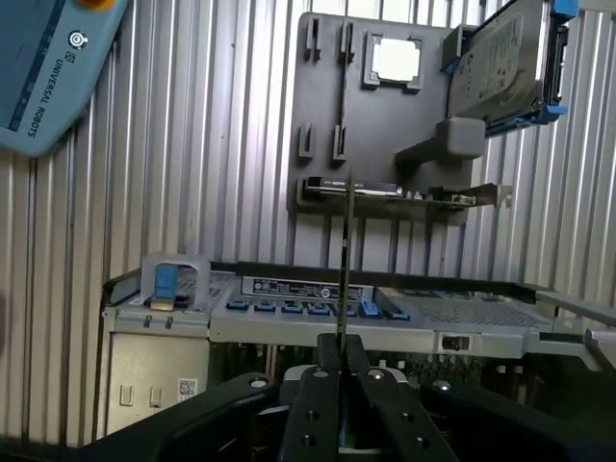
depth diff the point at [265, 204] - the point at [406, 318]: 13.0 cm
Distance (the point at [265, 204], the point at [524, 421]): 35.6 cm
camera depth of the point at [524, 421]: 8.4 cm
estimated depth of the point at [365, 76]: 40.1 cm
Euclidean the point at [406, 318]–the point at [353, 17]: 32.4 cm
